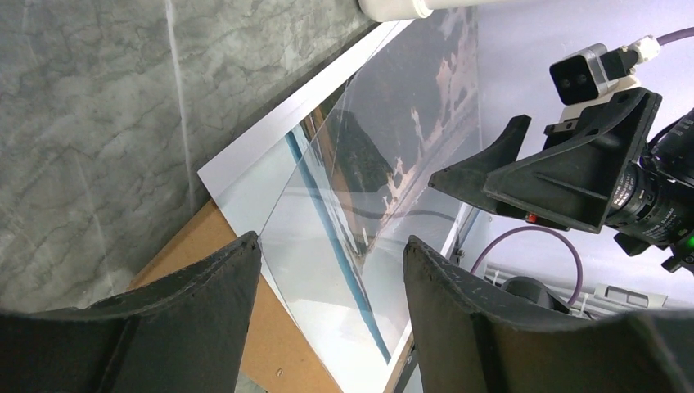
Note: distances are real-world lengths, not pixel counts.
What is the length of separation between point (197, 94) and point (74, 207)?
6.8cm

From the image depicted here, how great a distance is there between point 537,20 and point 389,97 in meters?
0.311

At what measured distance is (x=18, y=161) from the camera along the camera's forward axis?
4.48 inches

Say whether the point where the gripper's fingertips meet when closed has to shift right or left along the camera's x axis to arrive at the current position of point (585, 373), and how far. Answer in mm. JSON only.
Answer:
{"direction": "right", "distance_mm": 34}

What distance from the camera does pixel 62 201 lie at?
0.125 meters

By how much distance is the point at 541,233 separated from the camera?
654 millimetres

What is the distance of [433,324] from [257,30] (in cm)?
16.2

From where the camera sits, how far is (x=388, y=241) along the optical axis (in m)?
0.329

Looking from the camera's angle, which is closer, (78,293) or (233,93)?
(78,293)

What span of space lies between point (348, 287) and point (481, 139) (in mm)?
365

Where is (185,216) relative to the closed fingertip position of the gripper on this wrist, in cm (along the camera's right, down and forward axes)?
(-6.9, -0.9, 1.5)

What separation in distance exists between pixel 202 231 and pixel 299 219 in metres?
0.067

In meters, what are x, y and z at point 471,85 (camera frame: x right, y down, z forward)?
(0.166, -0.149, 0.463)

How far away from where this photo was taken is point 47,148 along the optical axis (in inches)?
4.68

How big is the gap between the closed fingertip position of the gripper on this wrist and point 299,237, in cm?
8.2

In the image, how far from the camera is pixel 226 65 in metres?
0.169

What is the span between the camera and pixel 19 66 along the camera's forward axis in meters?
0.110

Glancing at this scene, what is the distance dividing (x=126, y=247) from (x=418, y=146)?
276 millimetres

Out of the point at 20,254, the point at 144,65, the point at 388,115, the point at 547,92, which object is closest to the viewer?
the point at 20,254

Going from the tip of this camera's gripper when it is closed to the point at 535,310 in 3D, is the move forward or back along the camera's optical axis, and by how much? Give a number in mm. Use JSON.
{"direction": "back", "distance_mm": 75}

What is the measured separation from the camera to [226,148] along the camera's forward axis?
0.571 feet

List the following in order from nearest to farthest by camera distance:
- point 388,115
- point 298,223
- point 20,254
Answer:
point 20,254, point 298,223, point 388,115

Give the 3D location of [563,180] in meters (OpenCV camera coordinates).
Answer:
(0.148, -0.012, 0.238)

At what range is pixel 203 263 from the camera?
0.106m

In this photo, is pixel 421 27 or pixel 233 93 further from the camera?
pixel 421 27

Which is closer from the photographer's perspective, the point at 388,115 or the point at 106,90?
the point at 106,90

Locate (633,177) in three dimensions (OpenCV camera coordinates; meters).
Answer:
(0.226, -0.017, 0.275)
